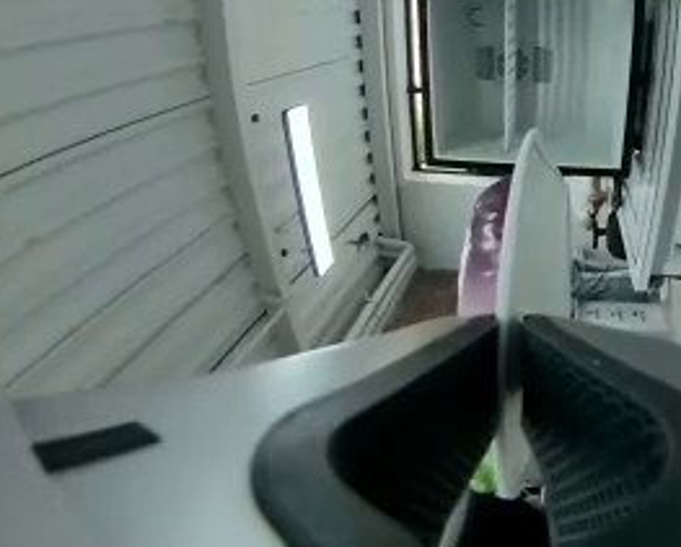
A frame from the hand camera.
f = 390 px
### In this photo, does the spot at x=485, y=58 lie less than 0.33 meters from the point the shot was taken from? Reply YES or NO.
NO.

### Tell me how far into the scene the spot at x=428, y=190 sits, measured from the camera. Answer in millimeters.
3930 millimeters.

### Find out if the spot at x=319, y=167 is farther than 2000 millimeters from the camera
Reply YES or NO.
YES.

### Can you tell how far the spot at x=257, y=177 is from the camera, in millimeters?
2428 millimeters.

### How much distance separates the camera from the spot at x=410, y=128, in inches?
149.9 inches.

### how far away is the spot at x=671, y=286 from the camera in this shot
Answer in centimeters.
218.0 centimeters.

